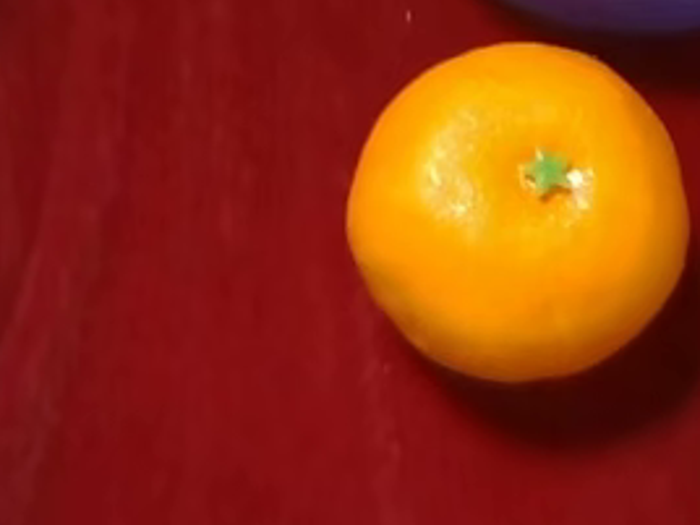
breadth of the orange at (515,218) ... 7.3 cm
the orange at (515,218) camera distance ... 32.6 cm
